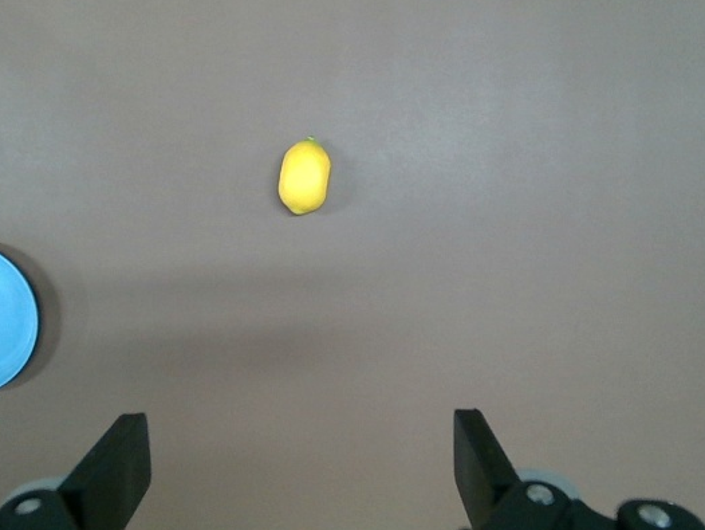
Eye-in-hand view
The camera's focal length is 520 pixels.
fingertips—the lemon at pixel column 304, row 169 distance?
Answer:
0.439 m away.
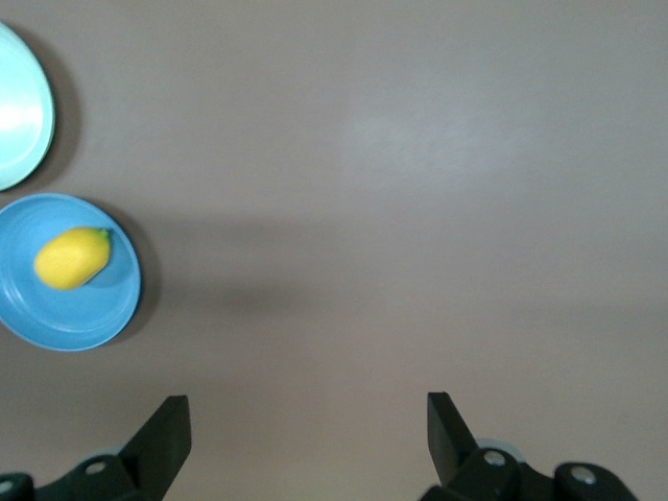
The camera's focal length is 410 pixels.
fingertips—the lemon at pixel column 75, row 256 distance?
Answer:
0.403 m away.
